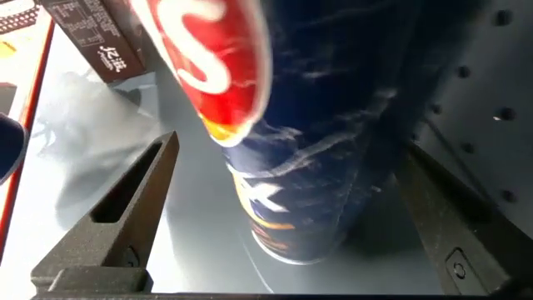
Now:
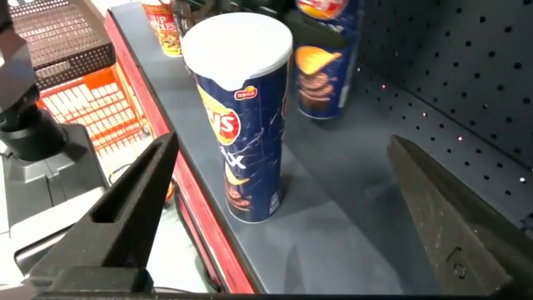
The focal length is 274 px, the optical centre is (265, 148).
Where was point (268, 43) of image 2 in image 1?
out of view
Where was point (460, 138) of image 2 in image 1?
out of view
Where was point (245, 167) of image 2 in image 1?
moved
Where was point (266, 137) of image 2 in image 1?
moved
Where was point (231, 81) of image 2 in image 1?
out of view
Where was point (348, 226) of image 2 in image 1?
out of view
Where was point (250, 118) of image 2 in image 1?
moved
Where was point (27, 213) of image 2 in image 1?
out of view
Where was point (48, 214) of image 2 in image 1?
out of view
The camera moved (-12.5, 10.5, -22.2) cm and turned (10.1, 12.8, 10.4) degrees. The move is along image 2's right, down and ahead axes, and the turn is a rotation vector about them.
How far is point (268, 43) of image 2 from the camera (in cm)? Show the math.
Same point in image 1: out of view, so can't triangulate
Depth ≈ 17.4 cm
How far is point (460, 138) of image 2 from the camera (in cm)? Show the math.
Same point in image 1: out of view, so can't triangulate
Depth ≈ 31.7 cm
